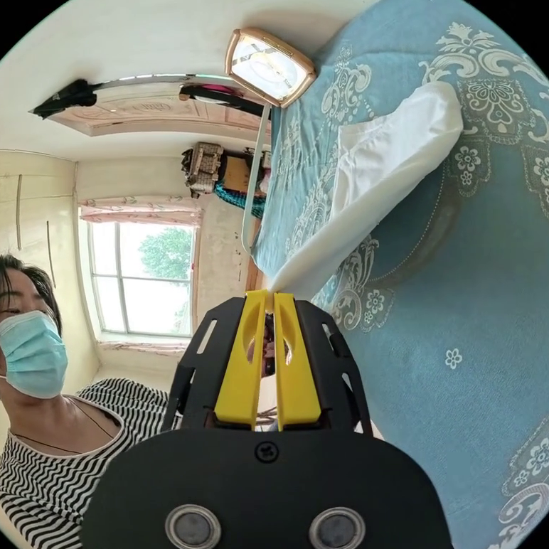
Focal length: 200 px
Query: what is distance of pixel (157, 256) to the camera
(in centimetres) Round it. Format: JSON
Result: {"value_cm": 322}
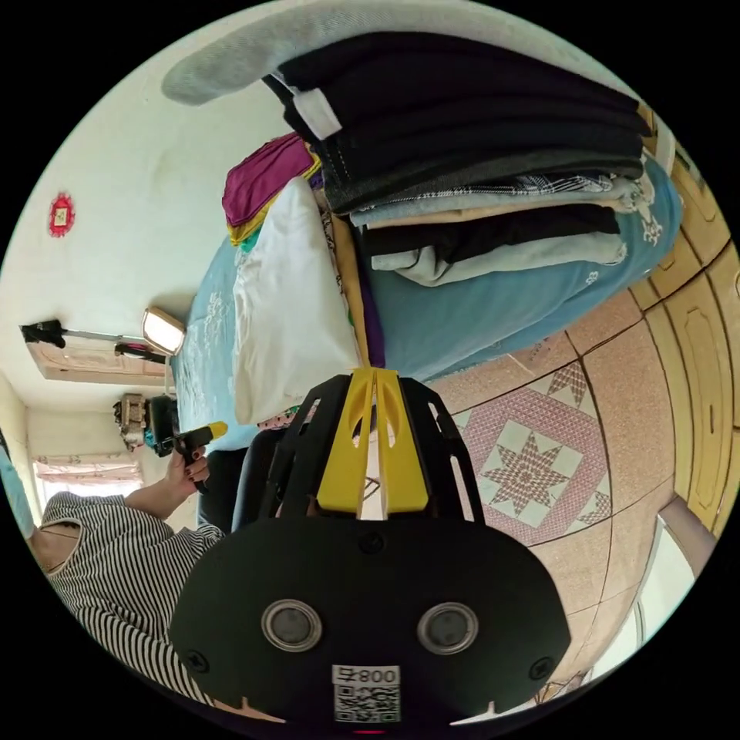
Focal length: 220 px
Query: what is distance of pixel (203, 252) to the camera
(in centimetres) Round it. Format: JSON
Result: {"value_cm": 87}
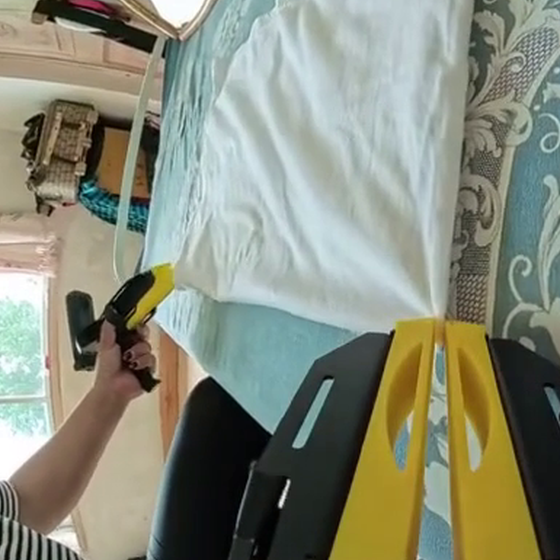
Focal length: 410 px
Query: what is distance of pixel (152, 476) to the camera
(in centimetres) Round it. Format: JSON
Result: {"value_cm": 362}
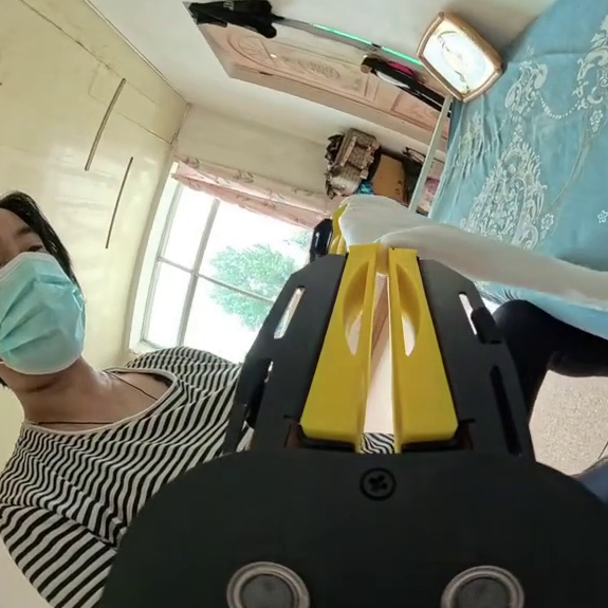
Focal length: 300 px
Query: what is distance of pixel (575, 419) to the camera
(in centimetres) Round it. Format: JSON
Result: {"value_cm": 71}
